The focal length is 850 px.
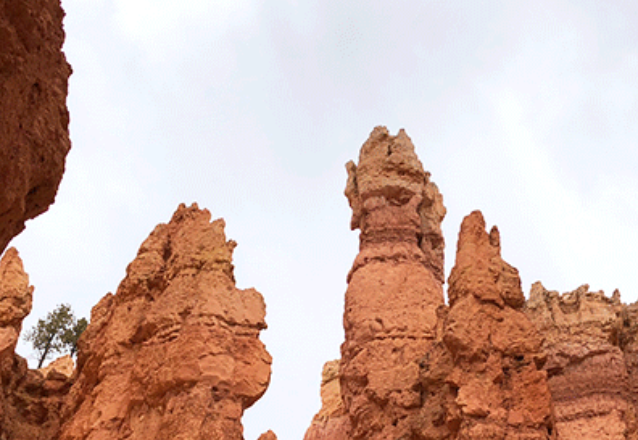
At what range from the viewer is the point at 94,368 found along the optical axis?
827 inches

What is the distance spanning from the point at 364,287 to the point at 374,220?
3.51 metres

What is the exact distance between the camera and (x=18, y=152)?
535 cm

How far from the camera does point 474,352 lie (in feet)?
67.1

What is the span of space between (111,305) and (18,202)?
17.4 metres

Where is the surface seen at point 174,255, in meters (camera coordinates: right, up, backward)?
(-3.54, -0.89, -21.58)

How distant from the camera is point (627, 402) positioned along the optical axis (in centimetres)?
3553

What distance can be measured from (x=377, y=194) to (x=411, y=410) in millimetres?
12619

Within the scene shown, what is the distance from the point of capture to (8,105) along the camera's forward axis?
5249 mm

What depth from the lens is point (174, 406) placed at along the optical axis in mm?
18067

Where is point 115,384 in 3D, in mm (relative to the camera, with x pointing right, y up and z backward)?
(-4588, -3754, -19823)

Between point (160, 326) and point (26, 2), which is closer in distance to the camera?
point (26, 2)

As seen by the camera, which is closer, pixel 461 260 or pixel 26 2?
pixel 26 2

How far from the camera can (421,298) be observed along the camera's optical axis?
29819 mm

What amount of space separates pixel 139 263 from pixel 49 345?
13.3m

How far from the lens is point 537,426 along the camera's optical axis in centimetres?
1908

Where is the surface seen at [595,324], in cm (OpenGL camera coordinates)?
(1329, -505, -3945)

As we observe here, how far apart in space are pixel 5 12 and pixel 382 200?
29029 mm

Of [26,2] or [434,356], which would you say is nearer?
[26,2]

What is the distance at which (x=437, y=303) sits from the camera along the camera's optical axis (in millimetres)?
29814

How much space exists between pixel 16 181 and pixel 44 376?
64.0 ft
